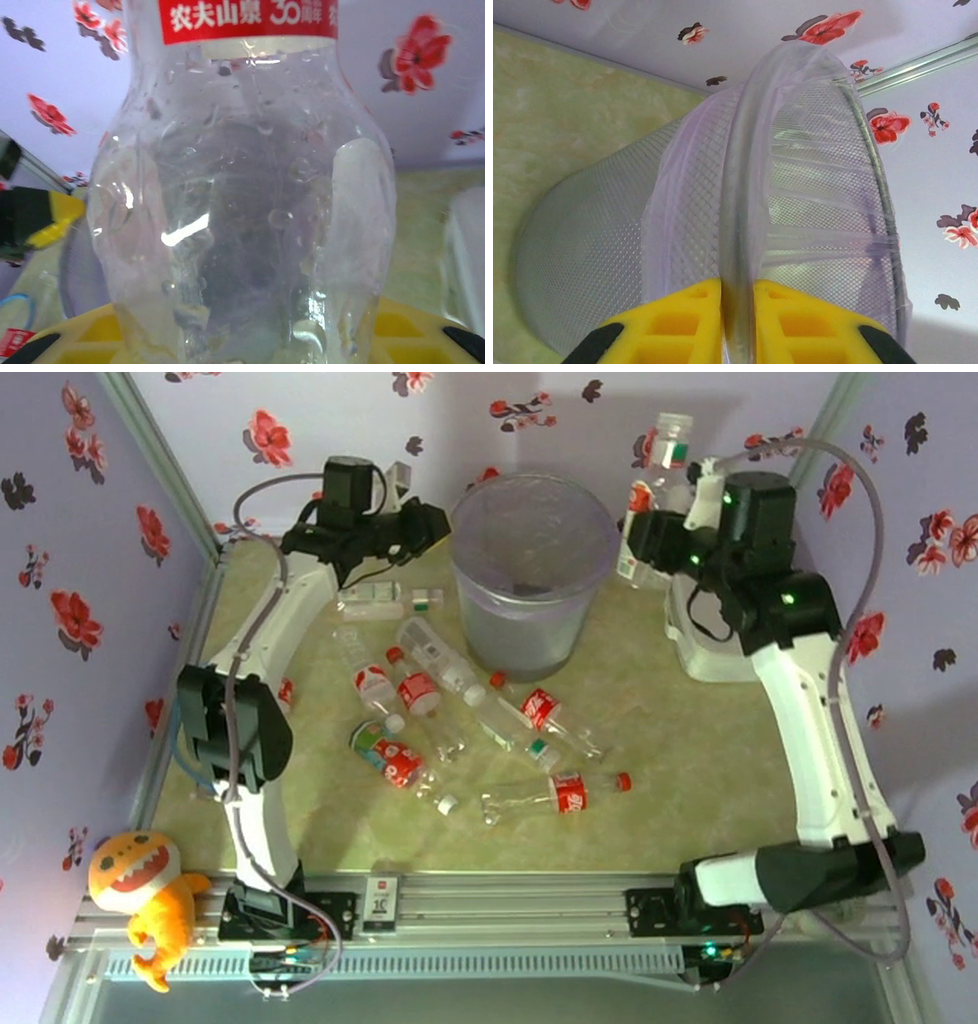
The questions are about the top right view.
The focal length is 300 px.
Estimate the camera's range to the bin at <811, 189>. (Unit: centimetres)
I'd say 29.5 cm.
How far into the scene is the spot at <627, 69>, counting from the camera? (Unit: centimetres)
The spot at <627, 69> sits about 42.7 cm away.
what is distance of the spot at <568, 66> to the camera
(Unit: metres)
Somewhere near 0.359 m.
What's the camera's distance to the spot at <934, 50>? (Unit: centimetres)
Depth: 59.5 cm.
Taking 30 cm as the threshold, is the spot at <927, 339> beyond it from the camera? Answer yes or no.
Yes.
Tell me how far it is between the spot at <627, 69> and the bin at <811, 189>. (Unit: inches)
Roughly 12.4 in.
